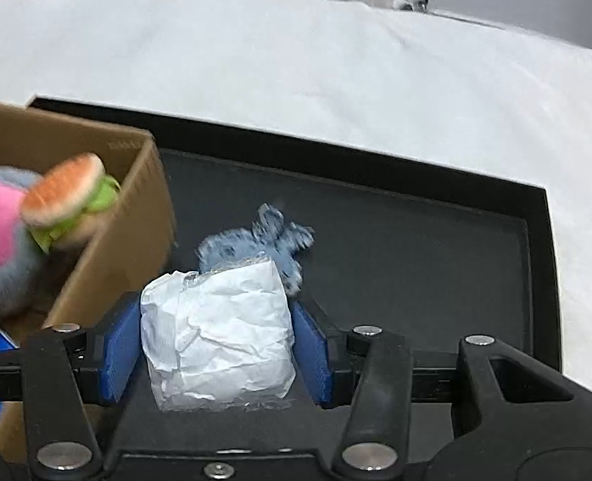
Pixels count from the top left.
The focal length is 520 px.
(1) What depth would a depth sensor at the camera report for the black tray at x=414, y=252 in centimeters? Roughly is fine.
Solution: 35 cm
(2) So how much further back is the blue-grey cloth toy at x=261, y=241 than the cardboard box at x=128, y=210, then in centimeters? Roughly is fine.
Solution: 9 cm
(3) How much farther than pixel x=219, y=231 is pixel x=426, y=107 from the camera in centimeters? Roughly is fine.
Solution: 13 cm
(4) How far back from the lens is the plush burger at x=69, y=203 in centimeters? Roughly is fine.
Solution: 21 cm
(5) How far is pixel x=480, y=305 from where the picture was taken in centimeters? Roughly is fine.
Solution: 33 cm
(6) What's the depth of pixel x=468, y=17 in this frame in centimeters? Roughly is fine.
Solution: 149 cm
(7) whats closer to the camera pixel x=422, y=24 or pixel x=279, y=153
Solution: pixel x=279, y=153
